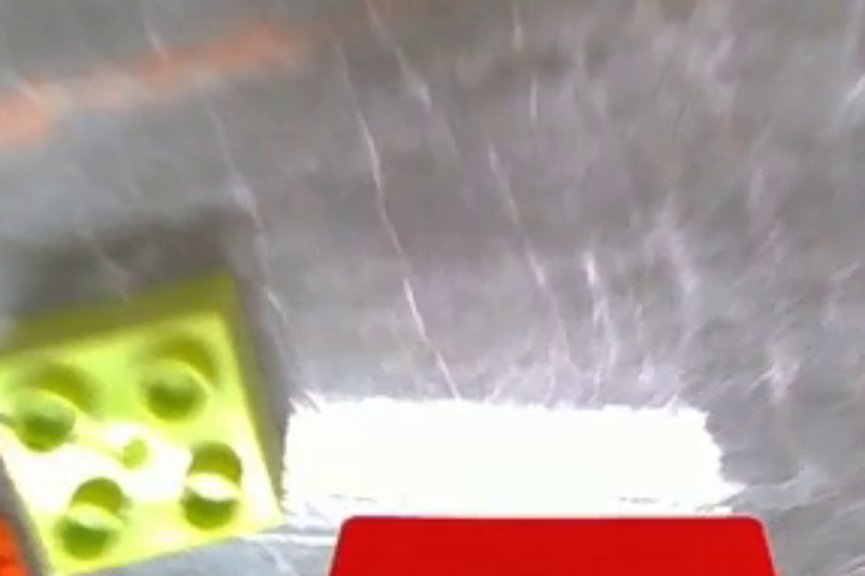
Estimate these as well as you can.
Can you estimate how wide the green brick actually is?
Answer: 3.3cm.
